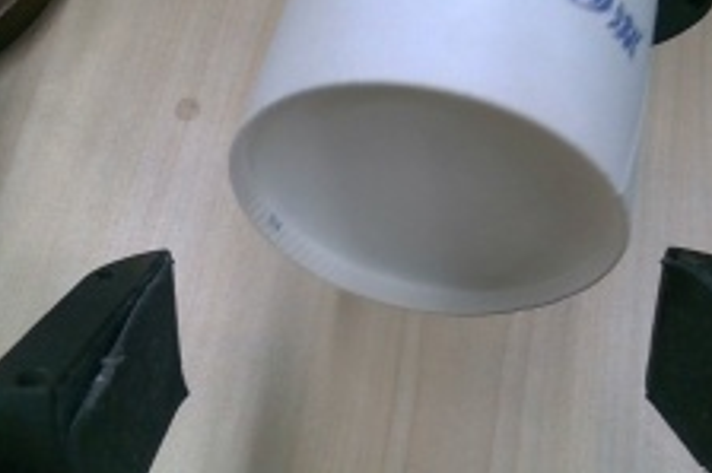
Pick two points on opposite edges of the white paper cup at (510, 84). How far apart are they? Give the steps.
Physical size ≈ 4.7 cm
Edges: (267, 57), (643, 100)
Size in pixels = √((643 − 267)² + (100 − 57)²) = 378 px
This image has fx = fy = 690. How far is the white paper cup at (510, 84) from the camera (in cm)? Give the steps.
Depth = focal length × physical size / size in pixels = 690 × 4.7 / 378 = 8.6 cm
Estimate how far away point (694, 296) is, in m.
0.086
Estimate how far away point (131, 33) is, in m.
0.182
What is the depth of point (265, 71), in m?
0.088
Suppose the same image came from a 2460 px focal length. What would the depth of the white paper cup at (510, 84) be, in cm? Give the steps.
Depth = focal length × physical size / size in pixels = 2460 × 4.7 / 378 = 30.6 cm
